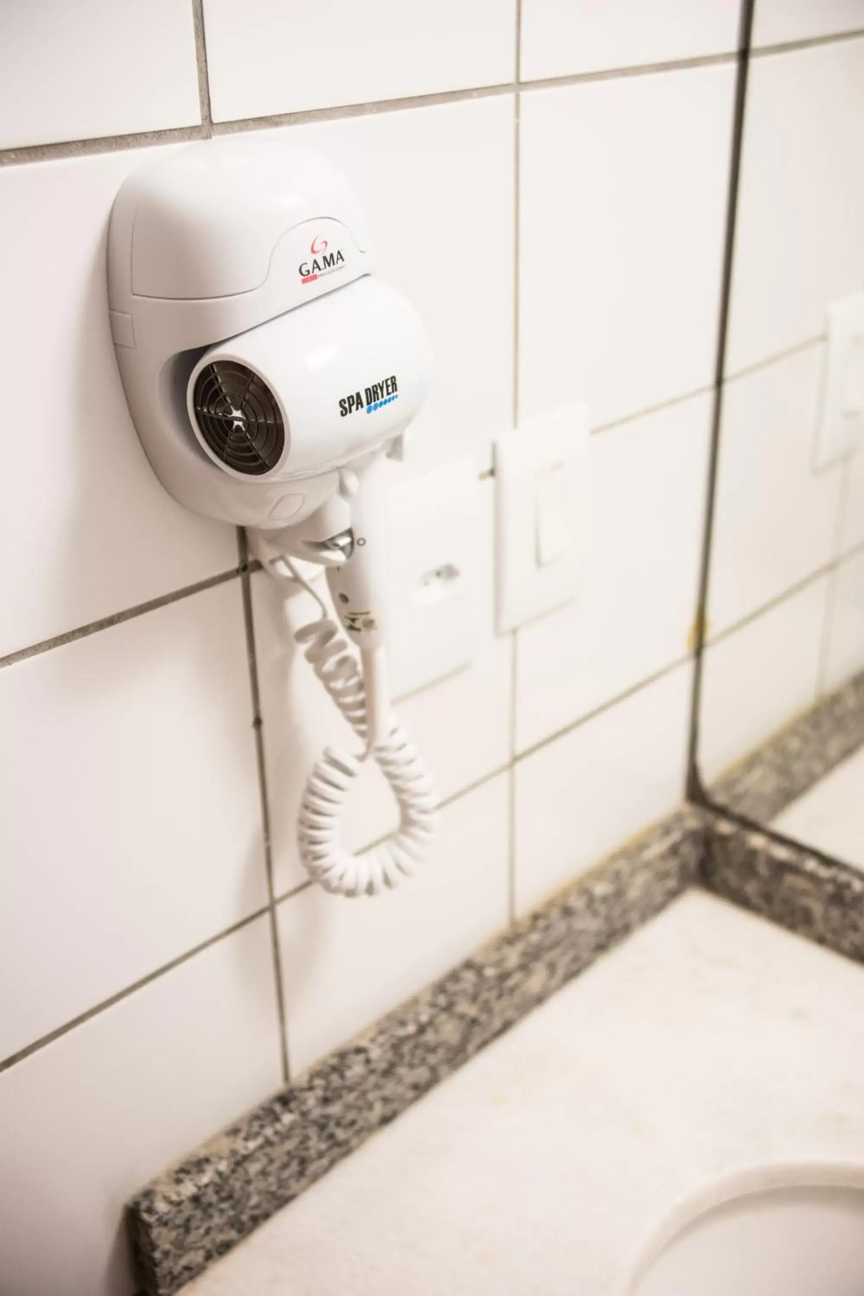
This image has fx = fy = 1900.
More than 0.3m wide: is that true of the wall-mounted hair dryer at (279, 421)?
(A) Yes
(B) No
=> B
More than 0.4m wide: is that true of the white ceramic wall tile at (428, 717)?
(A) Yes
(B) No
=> B
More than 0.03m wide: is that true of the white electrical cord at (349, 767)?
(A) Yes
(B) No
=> A
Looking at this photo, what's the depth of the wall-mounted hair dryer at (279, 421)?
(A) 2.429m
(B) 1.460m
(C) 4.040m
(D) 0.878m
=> D
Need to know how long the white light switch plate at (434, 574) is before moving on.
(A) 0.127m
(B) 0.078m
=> A
